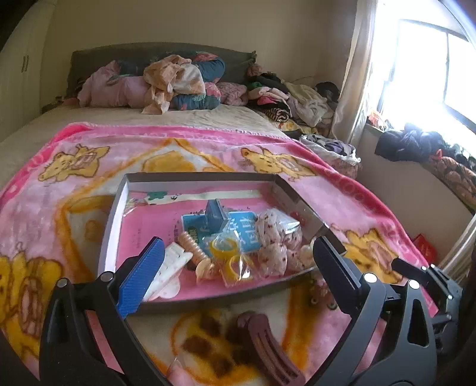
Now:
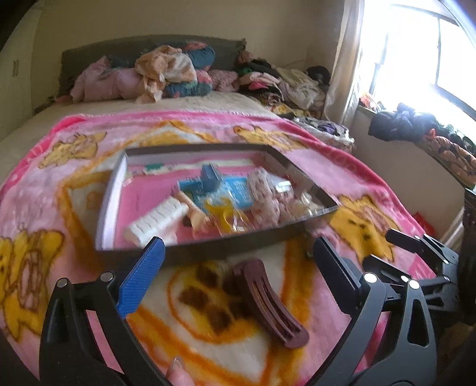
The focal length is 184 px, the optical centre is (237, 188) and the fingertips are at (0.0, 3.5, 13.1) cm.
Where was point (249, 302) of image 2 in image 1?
[251, 350]
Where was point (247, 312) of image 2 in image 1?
[248, 359]
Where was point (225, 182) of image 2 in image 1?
[232, 219]
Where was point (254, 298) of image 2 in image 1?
[256, 348]
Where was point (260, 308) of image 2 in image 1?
[261, 357]
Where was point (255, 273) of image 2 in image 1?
[259, 326]
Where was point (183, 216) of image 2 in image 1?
[187, 262]
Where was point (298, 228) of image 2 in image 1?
[304, 276]
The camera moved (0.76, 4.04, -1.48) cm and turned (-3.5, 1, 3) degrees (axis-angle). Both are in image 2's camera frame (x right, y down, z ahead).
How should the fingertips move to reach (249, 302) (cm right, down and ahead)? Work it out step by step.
Match in image 1: (251, 350)
Lens distortion: too large to triangulate
Estimated depth ≈ 14.7 cm
Right of the camera ≈ 1.1 cm
Down from the camera ≈ 10.6 cm
Offset = (right, down, depth) - fingertips = (1.1, 10.6, 14.7) - (0.0, 3.5, 13.1) = (1.1, 7.1, 1.6) cm
Between the fingers? no
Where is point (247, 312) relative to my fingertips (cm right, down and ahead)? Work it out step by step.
Match in image 1: (248, 359)
Lens distortion: too large to triangulate
Estimated depth ≈ 14.3 cm
Right of the camera ≈ 0.9 cm
Down from the camera ≈ 11.6 cm
Offset = (right, down, depth) - fingertips = (0.9, 11.6, 14.3) - (0.0, 3.5, 13.1) = (0.9, 8.1, 1.2) cm
Between the fingers? no
